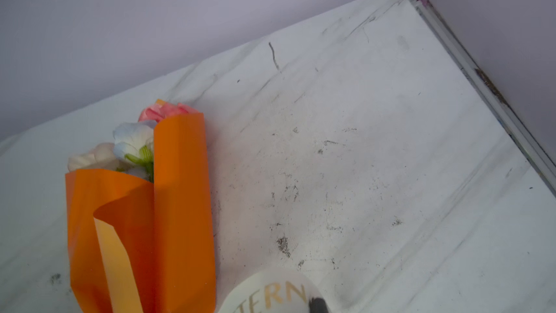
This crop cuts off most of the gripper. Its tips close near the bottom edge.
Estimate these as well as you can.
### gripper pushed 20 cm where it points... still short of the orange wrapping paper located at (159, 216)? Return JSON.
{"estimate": false}

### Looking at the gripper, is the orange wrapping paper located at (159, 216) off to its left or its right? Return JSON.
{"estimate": "left"}

